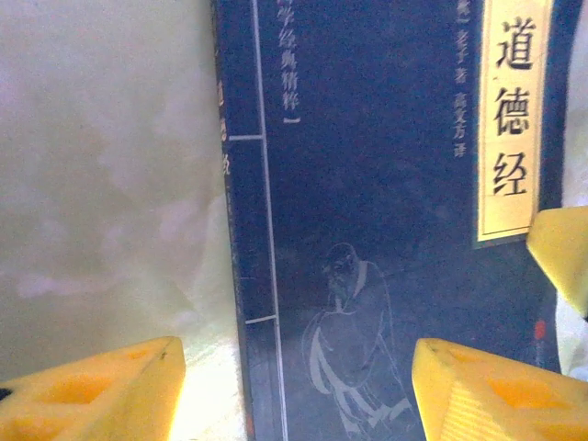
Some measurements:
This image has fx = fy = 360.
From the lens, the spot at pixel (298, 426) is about 0.11 m away.
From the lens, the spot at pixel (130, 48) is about 0.09 m away.
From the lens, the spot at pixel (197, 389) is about 0.10 m away.
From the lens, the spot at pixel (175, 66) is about 0.09 m away.
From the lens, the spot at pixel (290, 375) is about 0.11 m away.
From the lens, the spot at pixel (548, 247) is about 0.12 m away.
